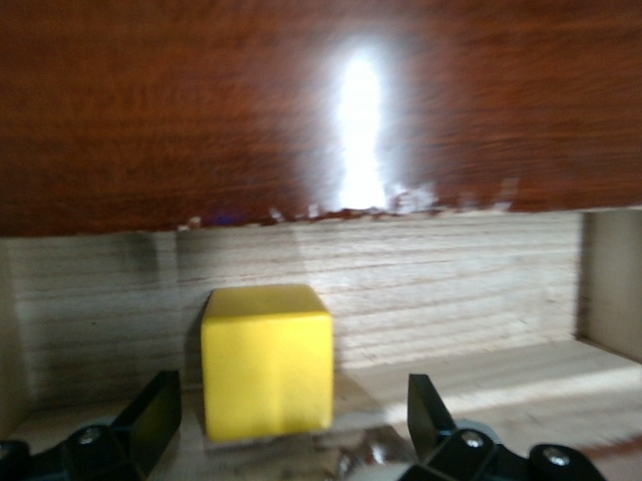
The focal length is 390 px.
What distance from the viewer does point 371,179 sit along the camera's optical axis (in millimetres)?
120

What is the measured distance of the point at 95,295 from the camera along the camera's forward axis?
185 mm

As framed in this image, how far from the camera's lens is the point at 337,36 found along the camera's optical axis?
0.12 m

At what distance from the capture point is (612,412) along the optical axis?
0.19 metres

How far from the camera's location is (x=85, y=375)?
18.7cm

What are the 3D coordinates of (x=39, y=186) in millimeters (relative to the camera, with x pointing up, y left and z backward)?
(15, 76, -103)

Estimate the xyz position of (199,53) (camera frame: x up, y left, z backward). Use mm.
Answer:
(53, 35, -108)

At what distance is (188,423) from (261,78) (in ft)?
0.48

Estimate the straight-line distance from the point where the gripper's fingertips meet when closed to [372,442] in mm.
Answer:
42

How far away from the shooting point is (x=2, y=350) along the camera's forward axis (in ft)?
0.55

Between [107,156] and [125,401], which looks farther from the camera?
[125,401]

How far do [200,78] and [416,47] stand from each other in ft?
0.22

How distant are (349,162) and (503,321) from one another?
0.17 meters

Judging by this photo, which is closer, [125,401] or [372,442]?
[372,442]

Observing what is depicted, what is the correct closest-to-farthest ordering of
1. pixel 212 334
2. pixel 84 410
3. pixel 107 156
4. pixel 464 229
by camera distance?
1. pixel 107 156
2. pixel 212 334
3. pixel 84 410
4. pixel 464 229

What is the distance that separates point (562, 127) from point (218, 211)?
0.12 meters

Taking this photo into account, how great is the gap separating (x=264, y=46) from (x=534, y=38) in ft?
0.29

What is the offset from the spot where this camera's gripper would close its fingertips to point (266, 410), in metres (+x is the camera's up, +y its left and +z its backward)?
(-0.008, 0.012, 0.009)

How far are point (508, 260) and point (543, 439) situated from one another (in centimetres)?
9.7

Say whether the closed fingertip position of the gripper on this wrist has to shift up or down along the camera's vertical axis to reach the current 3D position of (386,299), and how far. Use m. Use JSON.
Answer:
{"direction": "up", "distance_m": 0.028}

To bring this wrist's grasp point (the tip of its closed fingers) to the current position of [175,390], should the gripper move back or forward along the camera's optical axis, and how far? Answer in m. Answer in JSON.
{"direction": "back", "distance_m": 0.019}

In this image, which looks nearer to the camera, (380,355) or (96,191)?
(96,191)

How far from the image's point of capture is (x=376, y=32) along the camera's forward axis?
0.12m

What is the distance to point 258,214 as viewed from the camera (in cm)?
11.4

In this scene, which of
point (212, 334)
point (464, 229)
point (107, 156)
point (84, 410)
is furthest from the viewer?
point (464, 229)

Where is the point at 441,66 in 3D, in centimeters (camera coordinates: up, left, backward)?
(5.6, -3.7, -12.2)

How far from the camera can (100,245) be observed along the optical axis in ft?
0.60
